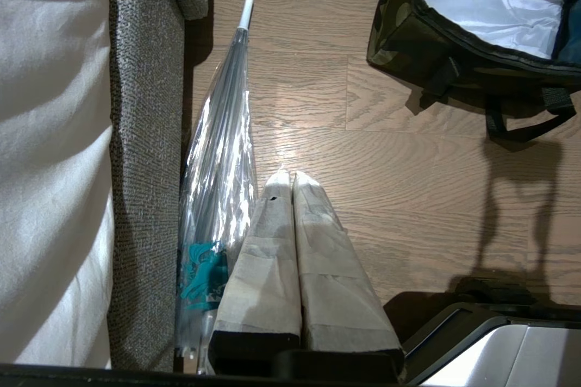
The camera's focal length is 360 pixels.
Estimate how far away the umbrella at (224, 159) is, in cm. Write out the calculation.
Actual size ≈ 50.1 cm
Edge pixels: (185, 360), (246, 52)
Size in the image = √((246 − 185)² + (360 − 52)²) = 314 px
Depth = focal length × actual size ÷ size in the image = 360 × 50.1 ÷ 314 = 57.4 cm
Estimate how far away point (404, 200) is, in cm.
59.6
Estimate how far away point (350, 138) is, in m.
0.60
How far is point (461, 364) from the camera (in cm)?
34.0
